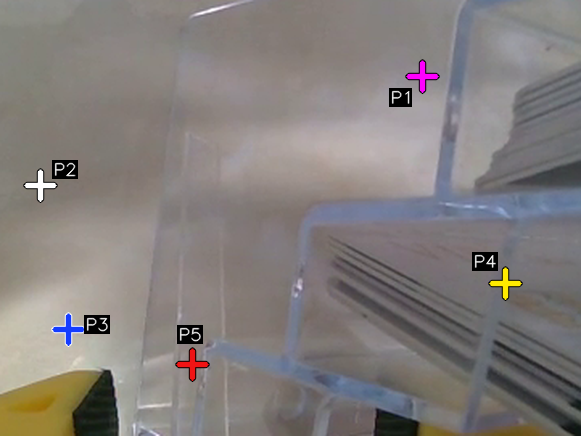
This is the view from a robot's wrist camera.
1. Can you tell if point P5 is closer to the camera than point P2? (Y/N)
N
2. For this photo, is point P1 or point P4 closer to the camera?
point P4
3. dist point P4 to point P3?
8 centimetres
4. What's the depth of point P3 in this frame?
11 centimetres
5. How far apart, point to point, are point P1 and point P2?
9 centimetres
